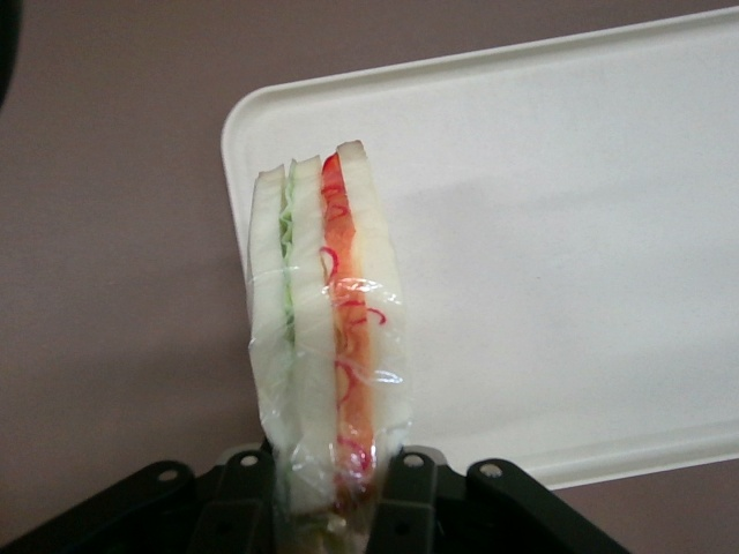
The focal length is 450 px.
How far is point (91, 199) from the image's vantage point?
272 millimetres

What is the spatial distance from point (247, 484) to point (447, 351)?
0.187 metres

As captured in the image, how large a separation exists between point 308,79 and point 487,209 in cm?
13.4

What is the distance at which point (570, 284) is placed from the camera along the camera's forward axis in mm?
276

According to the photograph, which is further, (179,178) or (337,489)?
(179,178)

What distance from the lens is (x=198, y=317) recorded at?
0.908 feet

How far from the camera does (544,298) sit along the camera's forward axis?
0.277 metres

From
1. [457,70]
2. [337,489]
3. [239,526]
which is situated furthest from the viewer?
[457,70]

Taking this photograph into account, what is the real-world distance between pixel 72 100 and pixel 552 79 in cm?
29.1

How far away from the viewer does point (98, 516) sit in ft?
0.312

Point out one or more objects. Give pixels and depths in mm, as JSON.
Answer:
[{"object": "sandwich", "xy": [329, 334], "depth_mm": 126}]

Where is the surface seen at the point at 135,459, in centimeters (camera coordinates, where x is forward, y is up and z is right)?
(28.1, -11.2, -15.0)

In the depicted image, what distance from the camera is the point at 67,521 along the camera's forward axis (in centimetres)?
9.4

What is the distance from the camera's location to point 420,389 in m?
0.279

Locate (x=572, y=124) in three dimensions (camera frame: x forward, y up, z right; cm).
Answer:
(27.1, 9.7, 12.1)

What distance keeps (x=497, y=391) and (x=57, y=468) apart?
11.07 inches

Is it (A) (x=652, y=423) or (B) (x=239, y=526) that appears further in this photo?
(A) (x=652, y=423)

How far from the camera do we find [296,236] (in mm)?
141
